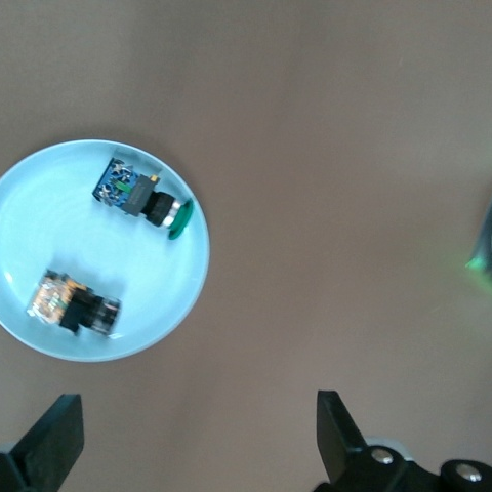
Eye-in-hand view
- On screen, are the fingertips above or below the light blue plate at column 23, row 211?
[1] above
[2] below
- 2
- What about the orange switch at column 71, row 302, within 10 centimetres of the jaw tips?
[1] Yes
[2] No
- 2
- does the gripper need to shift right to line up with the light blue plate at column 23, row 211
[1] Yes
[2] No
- 2
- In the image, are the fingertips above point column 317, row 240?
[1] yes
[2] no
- 2
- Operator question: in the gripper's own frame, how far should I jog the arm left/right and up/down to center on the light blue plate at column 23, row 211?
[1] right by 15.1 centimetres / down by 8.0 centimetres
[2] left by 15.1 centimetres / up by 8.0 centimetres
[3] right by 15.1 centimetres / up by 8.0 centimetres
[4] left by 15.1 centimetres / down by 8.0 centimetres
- 2
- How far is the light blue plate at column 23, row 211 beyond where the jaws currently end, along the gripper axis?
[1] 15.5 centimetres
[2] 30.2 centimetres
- 1
